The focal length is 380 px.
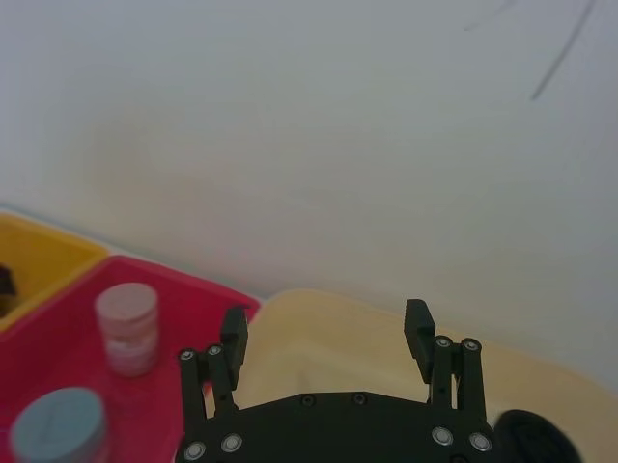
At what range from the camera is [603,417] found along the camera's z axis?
14.36 inches

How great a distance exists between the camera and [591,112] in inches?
11.88

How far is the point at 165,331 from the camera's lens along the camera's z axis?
0.408 meters

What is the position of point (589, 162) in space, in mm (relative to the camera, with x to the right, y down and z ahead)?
(237, -59, 319)

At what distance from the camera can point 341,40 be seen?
0.332 m

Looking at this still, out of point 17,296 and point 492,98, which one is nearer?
point 492,98

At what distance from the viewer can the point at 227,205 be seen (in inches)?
17.71

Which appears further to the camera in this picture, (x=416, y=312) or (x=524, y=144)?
(x=524, y=144)

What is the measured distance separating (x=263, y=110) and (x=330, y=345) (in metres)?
0.262

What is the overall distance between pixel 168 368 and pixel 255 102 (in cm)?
28.0

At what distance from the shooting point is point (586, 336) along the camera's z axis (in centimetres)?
39.3

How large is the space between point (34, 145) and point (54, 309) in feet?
0.880

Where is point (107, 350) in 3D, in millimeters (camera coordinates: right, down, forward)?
(-184, 108, 340)

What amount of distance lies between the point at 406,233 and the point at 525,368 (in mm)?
179

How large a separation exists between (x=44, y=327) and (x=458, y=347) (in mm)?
348

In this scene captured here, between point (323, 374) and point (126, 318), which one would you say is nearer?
point (126, 318)

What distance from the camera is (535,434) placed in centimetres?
35.7

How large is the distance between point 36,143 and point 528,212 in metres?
0.583

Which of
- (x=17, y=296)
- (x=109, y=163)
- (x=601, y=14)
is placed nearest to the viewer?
(x=601, y=14)

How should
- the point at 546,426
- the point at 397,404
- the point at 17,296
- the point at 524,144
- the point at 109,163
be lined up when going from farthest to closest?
the point at 109,163
the point at 17,296
the point at 546,426
the point at 524,144
the point at 397,404

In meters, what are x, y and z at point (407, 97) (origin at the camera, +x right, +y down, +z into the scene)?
(0.088, -0.121, 0.341)

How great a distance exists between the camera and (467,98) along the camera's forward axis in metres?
0.327

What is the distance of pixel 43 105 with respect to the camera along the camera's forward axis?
45.4 cm
